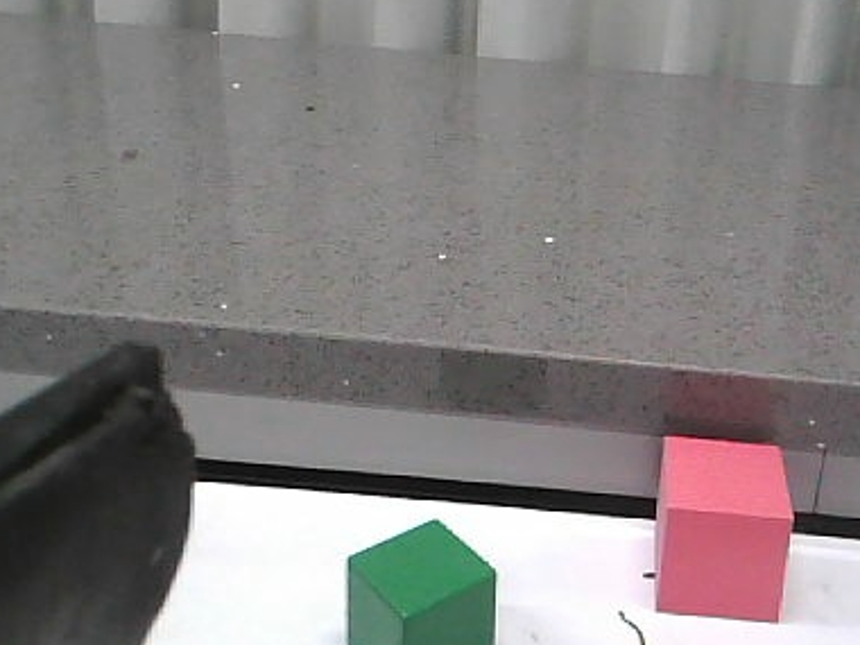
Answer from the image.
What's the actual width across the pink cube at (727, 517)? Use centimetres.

6.2

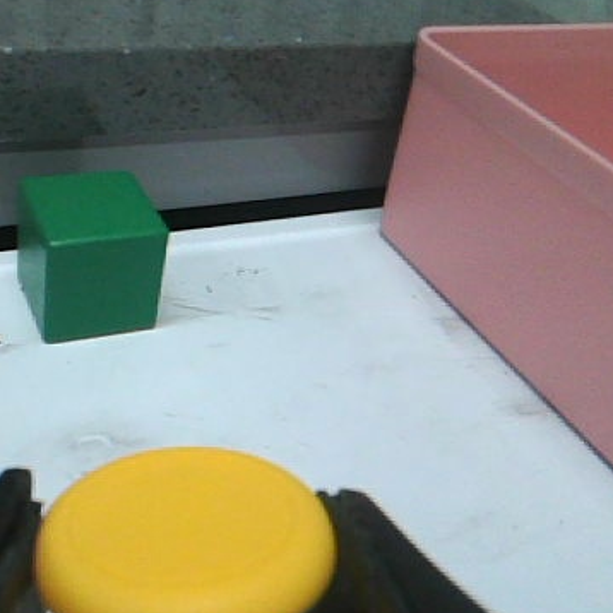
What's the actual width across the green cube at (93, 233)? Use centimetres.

6.1

